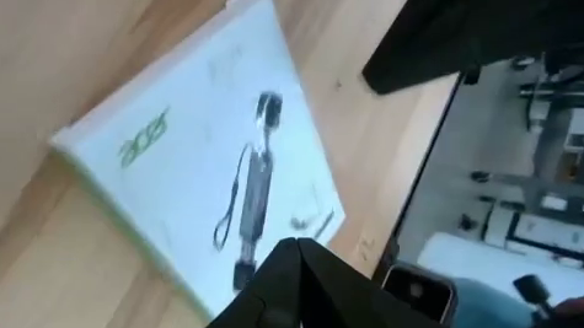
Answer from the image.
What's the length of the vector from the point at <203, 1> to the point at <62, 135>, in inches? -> About 2.6 in.
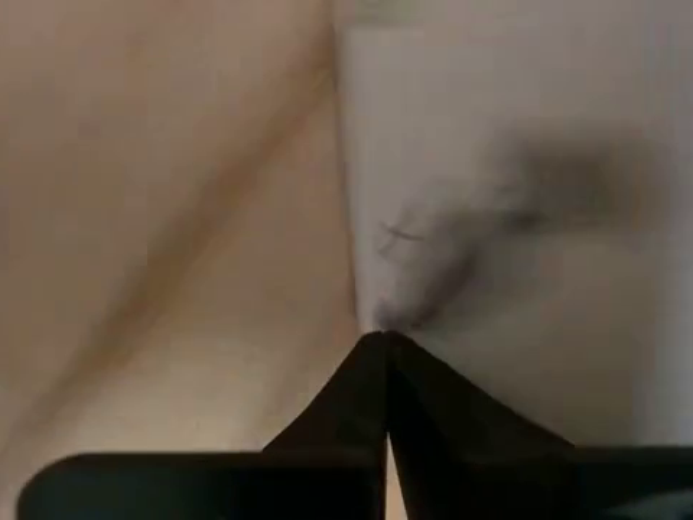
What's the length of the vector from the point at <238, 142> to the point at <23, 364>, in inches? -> About 2.0 in.
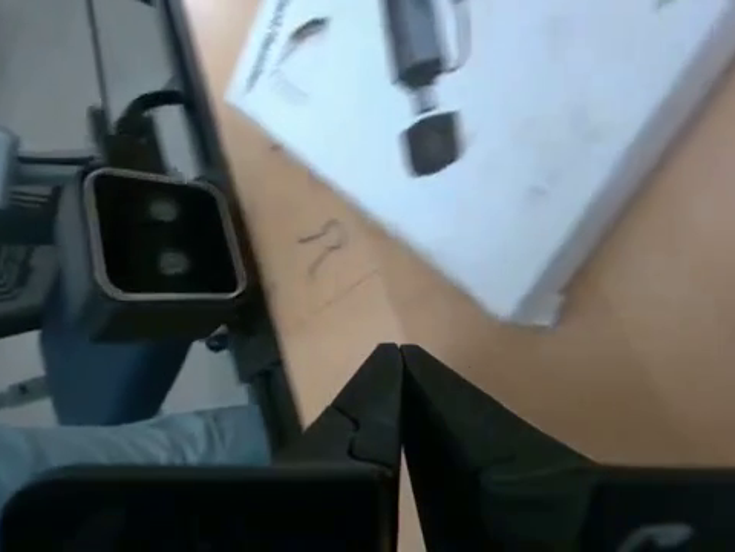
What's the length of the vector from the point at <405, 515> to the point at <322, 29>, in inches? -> About 4.8 in.
